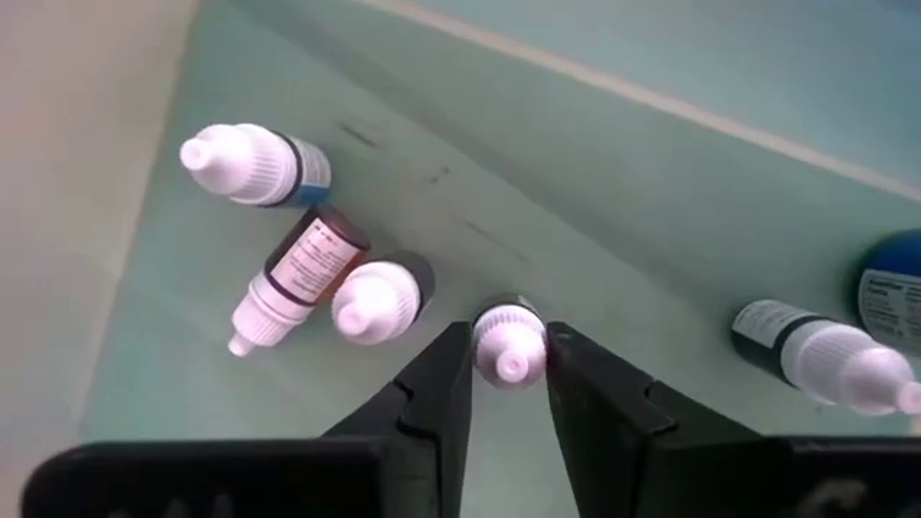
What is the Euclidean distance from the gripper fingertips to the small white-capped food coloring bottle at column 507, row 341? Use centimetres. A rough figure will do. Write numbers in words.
one centimetre
